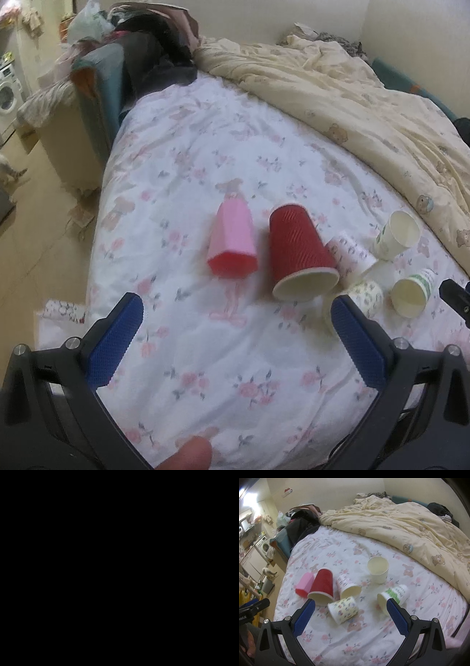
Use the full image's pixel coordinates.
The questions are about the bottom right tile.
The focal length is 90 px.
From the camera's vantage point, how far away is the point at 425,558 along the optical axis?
27.0 centimetres

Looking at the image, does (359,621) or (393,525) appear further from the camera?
(393,525)

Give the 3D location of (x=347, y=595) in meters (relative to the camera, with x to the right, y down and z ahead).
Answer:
(-0.011, 0.065, 0.264)

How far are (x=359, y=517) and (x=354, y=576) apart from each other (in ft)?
1.479

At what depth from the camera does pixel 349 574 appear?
360 mm

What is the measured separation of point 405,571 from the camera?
29.6 centimetres

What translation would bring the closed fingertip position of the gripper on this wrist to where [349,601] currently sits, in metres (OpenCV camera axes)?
(-0.004, 0.036, 0.100)

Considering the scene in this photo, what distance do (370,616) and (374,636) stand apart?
6.5cm

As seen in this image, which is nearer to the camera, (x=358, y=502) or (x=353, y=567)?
(x=353, y=567)

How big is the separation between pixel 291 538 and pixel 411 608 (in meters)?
0.852

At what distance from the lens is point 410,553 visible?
1.036 feet

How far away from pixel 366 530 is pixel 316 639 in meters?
0.559

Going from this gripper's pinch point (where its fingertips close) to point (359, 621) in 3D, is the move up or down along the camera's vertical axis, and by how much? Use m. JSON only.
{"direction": "down", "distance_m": 0.102}

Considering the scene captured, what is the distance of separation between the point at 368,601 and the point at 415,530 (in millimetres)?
495

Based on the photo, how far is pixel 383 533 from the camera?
1.295 feet

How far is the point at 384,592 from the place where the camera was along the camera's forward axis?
0.732 ft

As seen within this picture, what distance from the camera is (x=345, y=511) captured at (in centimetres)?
90.9

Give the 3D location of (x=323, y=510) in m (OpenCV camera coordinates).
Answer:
(-0.453, -1.062, 1.159)

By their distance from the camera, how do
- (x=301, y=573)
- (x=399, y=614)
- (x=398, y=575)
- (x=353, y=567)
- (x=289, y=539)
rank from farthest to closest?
1. (x=289, y=539)
2. (x=301, y=573)
3. (x=353, y=567)
4. (x=398, y=575)
5. (x=399, y=614)

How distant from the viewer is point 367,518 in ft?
1.665

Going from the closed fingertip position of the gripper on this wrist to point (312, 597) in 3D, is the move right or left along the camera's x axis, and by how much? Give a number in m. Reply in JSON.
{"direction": "left", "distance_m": 0.124}

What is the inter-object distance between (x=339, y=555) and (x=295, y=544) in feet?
1.534

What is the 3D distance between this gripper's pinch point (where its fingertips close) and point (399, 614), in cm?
7.4

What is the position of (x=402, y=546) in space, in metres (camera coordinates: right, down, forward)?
(0.233, -0.122, 0.336)

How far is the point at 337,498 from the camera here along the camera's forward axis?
43.86 inches

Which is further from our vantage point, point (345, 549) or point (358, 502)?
point (358, 502)

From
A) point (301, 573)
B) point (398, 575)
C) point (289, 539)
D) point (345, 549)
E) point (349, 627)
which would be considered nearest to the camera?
point (349, 627)
